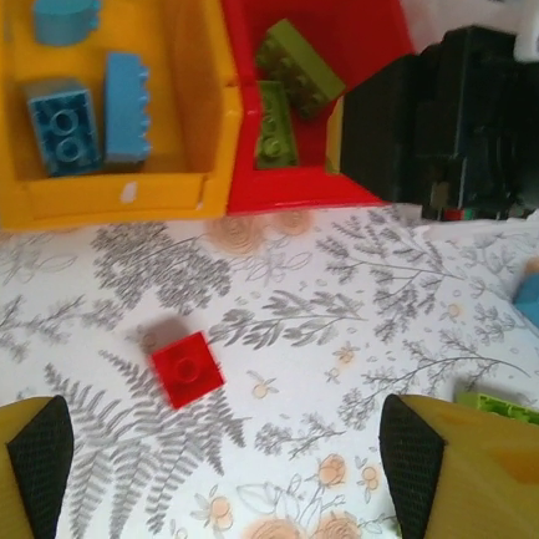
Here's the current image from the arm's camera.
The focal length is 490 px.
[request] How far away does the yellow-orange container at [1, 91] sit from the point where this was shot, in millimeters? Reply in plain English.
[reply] The camera sees the yellow-orange container at [1, 91] at a depth of 213 mm.
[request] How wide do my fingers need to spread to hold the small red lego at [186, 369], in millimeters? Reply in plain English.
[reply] Edge to edge, the small red lego at [186, 369] spans 32 mm.
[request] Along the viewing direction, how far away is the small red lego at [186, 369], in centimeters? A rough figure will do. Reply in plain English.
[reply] The small red lego at [186, 369] has a depth from the camera of 26 cm.
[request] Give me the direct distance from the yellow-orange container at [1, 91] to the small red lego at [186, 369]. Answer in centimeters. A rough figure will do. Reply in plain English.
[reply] The 3D distance between the yellow-orange container at [1, 91] and the small red lego at [186, 369] comes to 16 cm.
